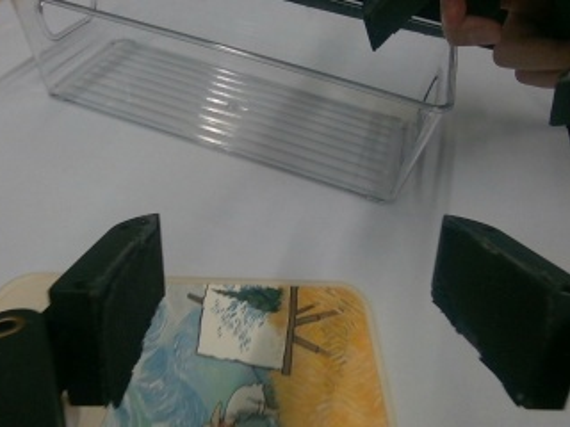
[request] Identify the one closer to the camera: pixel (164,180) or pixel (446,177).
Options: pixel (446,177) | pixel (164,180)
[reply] pixel (164,180)
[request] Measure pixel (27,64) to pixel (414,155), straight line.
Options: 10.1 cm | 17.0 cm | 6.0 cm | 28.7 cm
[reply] 28.7 cm
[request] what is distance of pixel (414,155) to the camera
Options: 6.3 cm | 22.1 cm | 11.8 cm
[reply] 22.1 cm
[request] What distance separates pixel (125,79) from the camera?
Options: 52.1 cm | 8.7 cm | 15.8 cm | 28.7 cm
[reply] 28.7 cm
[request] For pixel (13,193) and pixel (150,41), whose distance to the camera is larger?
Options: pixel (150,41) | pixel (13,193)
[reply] pixel (150,41)
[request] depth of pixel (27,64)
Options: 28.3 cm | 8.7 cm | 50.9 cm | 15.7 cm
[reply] 28.3 cm
